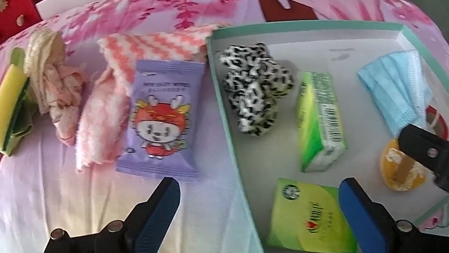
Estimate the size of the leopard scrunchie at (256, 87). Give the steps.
Actual size ≈ 6.6 cm
Opposite edges: (245, 46), (274, 124)
Size in the image = sqrt((274 - 245)^2 + (124 - 46)^2) = 83 px
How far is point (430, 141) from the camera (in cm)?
10.0
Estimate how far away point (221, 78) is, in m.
0.207
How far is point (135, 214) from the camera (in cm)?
7.5
